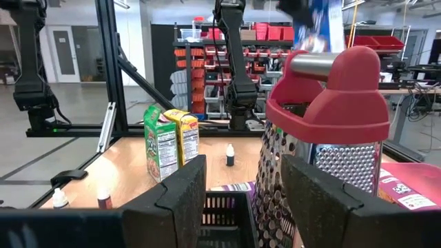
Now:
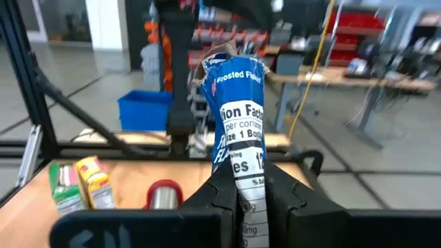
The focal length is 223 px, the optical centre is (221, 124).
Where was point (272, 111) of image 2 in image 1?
hidden
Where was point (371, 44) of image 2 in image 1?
[392, 62]
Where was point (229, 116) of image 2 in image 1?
moved
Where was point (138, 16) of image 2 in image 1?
[164, 52]
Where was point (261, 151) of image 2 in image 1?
moved
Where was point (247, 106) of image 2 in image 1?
moved
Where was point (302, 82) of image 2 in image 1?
hidden
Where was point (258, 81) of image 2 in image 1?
moved
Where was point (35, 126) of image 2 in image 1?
[111, 103]
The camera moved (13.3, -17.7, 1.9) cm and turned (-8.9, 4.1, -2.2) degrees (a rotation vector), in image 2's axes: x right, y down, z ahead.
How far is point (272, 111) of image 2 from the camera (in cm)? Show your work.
Same point in image 1: hidden, so can't triangulate
Depth ≈ 332.7 cm
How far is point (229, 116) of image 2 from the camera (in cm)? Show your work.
Same point in image 1: it moved, so can't triangulate
Depth ≈ 8.6 cm
